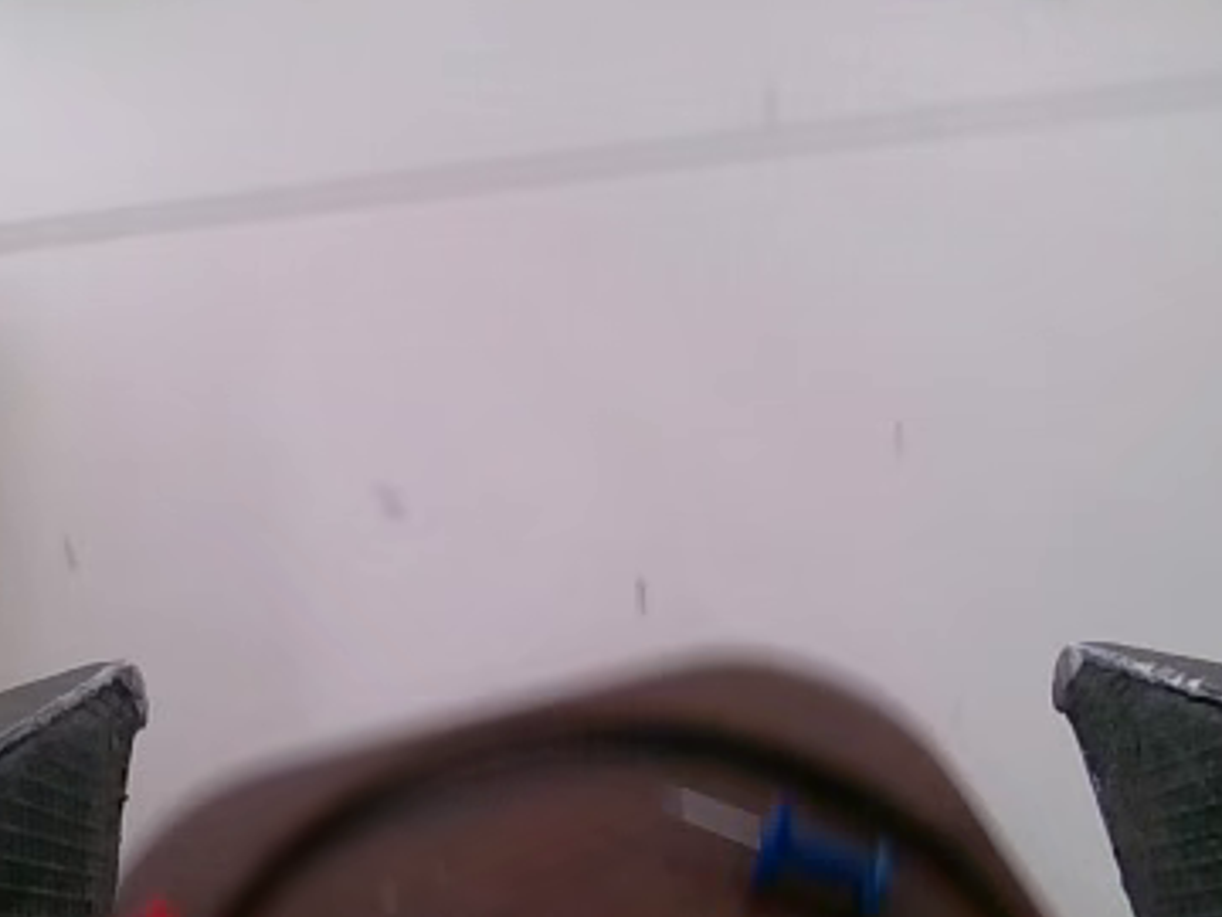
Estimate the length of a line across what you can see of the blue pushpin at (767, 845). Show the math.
Physical size ≈ 2.1 cm
Opposite edges: (683, 819), (887, 883)
Apparent size = √((887 − 683)² + (883 − 819)²) = 214 px
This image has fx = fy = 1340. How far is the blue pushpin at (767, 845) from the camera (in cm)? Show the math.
Depth = focal length × physical size / apparent size = 1340 × 2.1 / 214 = 13.1 cm
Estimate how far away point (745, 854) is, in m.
0.138
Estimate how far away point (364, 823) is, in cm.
14.1
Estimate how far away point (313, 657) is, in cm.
16.7
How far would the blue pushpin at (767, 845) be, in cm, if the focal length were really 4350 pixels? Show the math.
Depth = focal length × physical size / apparent size = 4350 × 2.1 / 214 = 42.7 cm
